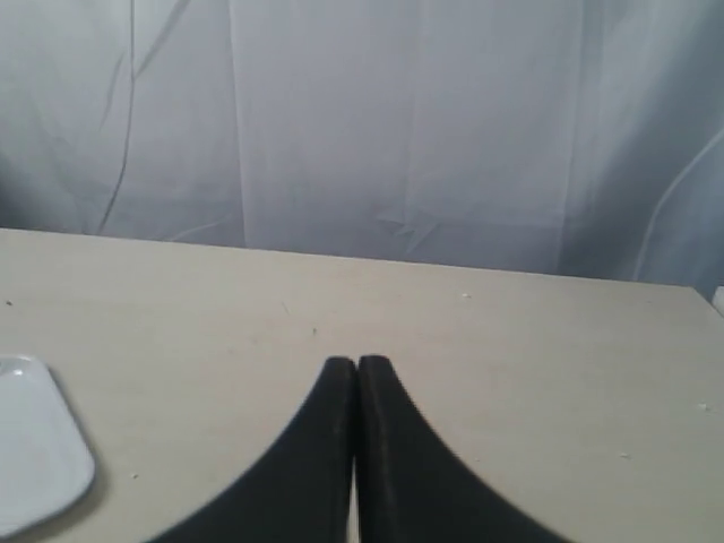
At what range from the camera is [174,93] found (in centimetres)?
82.5

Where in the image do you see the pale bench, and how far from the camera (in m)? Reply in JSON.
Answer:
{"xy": [451, 339], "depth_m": 0.561}

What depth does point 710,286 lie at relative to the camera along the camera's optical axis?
0.888m

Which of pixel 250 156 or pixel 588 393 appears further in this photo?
pixel 250 156

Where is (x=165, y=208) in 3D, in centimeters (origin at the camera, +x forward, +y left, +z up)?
(91.9, 31.9, 6.6)

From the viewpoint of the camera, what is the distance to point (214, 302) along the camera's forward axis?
2.011ft

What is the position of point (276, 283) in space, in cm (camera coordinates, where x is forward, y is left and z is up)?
(66.5, 10.0, -4.1)

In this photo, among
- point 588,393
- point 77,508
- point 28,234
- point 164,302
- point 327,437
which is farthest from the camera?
point 28,234

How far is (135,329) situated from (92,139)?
18.03 inches

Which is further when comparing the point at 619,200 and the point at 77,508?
the point at 619,200

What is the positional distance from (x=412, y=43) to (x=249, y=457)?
22.38 inches

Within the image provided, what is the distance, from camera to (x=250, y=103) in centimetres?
81.5

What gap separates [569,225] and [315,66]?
1.469ft

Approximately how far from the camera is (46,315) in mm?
569

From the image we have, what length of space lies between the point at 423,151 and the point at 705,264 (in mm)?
477

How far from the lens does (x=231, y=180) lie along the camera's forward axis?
0.876 meters

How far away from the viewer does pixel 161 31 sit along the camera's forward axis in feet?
2.574

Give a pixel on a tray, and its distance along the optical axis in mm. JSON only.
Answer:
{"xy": [34, 454], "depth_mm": 384}

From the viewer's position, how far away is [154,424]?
425 millimetres
